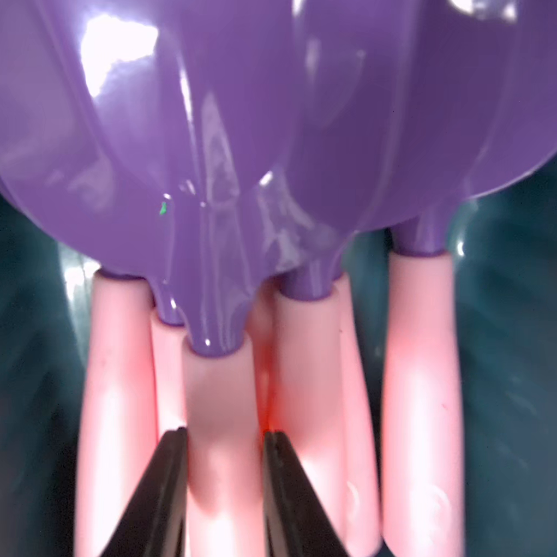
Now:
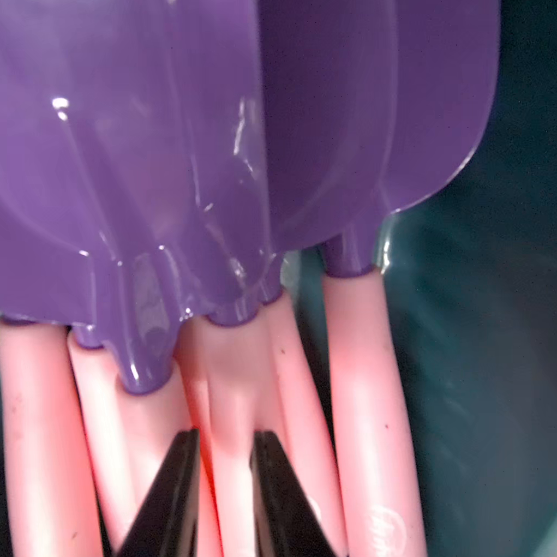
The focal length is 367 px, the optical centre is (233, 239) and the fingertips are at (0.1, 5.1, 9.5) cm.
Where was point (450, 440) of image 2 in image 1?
[507, 436]
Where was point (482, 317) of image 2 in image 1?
out of view
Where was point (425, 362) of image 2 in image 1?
[486, 358]
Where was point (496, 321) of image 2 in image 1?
out of view
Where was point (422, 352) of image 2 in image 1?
[484, 347]
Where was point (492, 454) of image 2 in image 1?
out of view
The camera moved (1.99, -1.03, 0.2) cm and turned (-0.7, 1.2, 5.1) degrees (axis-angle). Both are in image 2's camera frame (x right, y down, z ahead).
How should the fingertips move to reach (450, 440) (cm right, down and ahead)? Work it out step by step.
In image 1: (507, 436)
Lens distortion: small
With the camera's turn undone = (507, 436) rotated by (0.7, -1.2, -5.1) degrees = (509, 403)
Parallax in x = 509 - 450 = 59 px
Pixels from centre = 509 - 233 = 276 px
Depth = (focal length · move right - pixels from centre · move ahead) / parallax = (367 · 1.99 - 276 · 0.2) / 59 = (730.33 - 55.2) / 59 = 675.13 / 59 = 11.4 cm
Right of the camera ≈ 6.8 cm
Down from the camera ≈ 5.8 cm
From the fingertips = (right, down, depth) - fingertips = (6.8, 5.8, 11.4) - (0.1, 5.1, 9.5) = (6.7, 0.7, 1.9) cm
Between the fingers? no
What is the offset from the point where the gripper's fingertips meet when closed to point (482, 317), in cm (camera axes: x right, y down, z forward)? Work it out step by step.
In image 1: out of view, so can't triangulate
Estimated depth ≈ 9.7 cm
Right of the camera ≈ 6.6 cm
Down from the camera ≈ 1.9 cm
From the fingertips = (right, down, depth) - fingertips = (6.6, 1.9, 9.7) - (0.1, 5.1, 9.5) = (6.5, -3.2, 0.2) cm
Between the fingers? no
